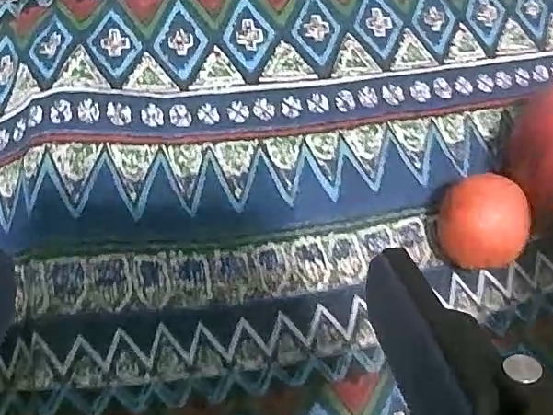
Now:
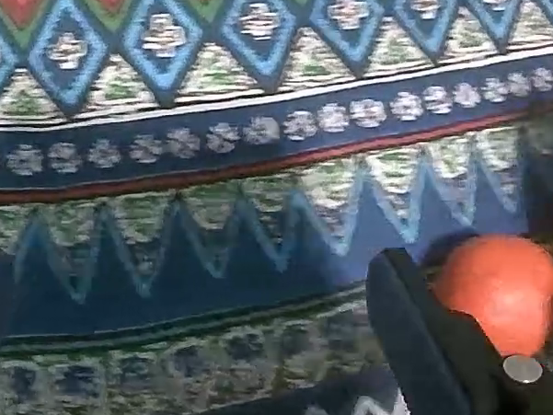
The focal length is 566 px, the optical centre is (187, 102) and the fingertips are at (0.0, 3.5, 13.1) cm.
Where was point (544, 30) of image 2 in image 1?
[523, 42]
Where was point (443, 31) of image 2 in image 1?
[446, 40]
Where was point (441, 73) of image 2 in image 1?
[444, 69]
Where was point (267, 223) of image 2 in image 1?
[323, 166]
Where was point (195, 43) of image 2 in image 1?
[272, 41]
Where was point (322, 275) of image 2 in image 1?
[362, 204]
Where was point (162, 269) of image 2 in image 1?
[249, 194]
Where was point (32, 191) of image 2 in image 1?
[158, 137]
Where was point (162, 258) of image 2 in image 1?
[249, 186]
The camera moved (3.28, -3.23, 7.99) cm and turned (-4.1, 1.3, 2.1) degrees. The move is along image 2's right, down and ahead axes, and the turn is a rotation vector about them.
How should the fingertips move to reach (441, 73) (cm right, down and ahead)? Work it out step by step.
In image 1: (444, 69)
Lens distortion: noticeable, but triangulation still works here
Corrected for the turn = (444, 69) rotated by (4.1, -1.3, -2.1) degrees = (428, 19)
Parallax in y = 19 − 73 = -54 px
Pixels from centre = 19 − 102 = -83 px
Depth = (focal length × move down − pixels from centre × move ahead) ÷ parallax = (566 × (-3.23) − (-83) × 7.99) ÷ (-54) = (-1828.18 − (-663.17)) ÷ (-54) = -1165.01 ÷ (-54) = 21.6 cm
Right of the camera ≈ 10.5 cm
Down from the camera ≈ -1.2 cm
From the fingertips = (right, down, depth) − fingertips = (10.5, -1.2, 21.6) − (0.0, 3.5, 13.1) = (10.5, -4.7, 8.5) cm
If I closed now, would that point be between the fingertips? no
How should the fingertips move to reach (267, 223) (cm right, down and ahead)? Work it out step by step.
In image 1: (323, 166)
Lens distortion: small
Corrected for the turn = (323, 166) rotated by (4.1, -1.3, -2.1) degrees = (310, 120)
Parallax in y = 120 − 223 = -103 px
Pixels from centre = 120 − 102 = 18 px
Depth = (focal length × move down − pixels from centre × move ahead) ÷ parallax = (566 × (-3.23) − 18 × 7.99) ÷ (-103) = (-1828.18 − 143.82) ÷ (-103) = -1972 ÷ (-103) = 19.1 cm
Right of the camera = (x − centre x) × depth ÷ focal length = (267 − 187) × 19.1 ÷ 566 = 2.7 cm
Down from the camera = (y − centre y) × depth ÷ focal length = (223 − 102) × 19.1 ÷ 566 = 4.1 cm
From the fingertips = (right, down, depth) − fingertips = (2.7, 4.1, 19.1) − (0.0, 3.5, 13.1) = (2.7, 0.6, 6.0) cm
If I closed now, would that point be between the fingertips? no
